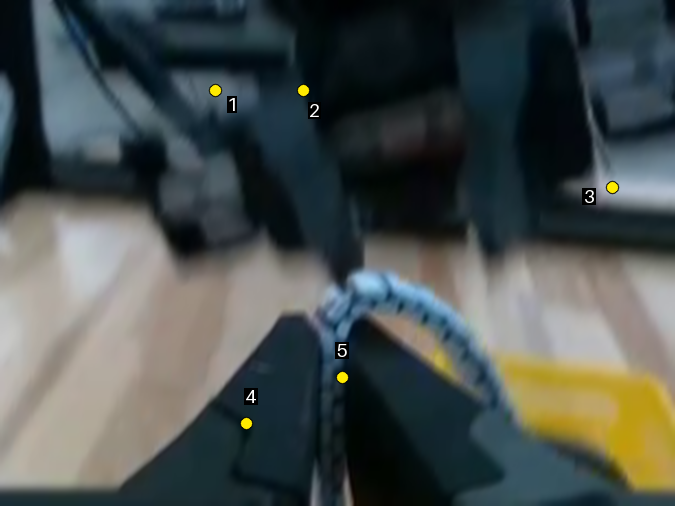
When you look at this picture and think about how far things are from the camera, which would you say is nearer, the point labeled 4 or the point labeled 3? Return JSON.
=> {"result": "point labeled 4"}
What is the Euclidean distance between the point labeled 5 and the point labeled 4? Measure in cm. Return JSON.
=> {"result_cm": 2.6}
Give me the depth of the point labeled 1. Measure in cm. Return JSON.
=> {"result_cm": 104.9}
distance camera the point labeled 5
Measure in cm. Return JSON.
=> {"result_cm": 9.6}
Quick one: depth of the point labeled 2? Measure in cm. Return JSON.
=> {"result_cm": 22.4}
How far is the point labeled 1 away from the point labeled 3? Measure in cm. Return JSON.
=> {"result_cm": 58.1}
